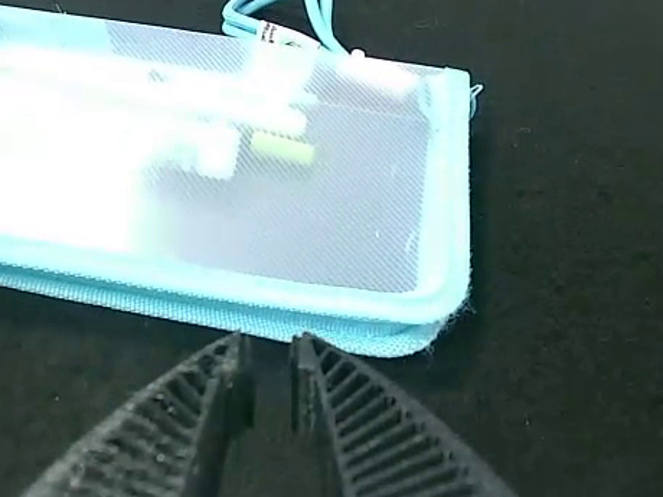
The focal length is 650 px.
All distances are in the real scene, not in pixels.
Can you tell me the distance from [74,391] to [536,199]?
0.590 ft

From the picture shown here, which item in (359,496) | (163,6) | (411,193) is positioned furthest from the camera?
(163,6)

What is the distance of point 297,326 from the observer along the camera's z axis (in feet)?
0.688

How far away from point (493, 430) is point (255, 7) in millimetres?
223

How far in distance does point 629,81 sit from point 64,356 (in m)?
0.273

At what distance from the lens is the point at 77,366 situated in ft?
0.642

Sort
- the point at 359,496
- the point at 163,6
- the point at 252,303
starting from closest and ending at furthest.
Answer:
the point at 359,496
the point at 252,303
the point at 163,6

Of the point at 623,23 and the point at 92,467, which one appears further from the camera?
the point at 623,23

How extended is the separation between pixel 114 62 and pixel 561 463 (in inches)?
9.14

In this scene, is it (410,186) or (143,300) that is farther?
(410,186)

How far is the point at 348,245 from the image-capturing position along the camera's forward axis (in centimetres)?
23.4

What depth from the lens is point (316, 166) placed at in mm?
256

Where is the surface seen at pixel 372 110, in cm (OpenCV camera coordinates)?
(1.8, -5.9, 27.8)

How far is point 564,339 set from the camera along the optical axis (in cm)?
21.9

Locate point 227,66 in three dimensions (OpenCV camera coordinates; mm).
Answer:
(-46, -79, 283)

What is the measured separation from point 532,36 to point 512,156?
0.291 feet

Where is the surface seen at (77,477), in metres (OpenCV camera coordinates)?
(-0.034, 0.031, 0.088)

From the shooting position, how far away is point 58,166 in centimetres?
24.2

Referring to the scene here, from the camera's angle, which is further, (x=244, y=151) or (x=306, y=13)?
(x=306, y=13)

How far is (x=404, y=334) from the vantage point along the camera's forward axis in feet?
0.698

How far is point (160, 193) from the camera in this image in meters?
0.240

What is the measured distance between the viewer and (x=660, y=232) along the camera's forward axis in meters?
0.253

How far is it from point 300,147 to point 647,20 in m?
0.212
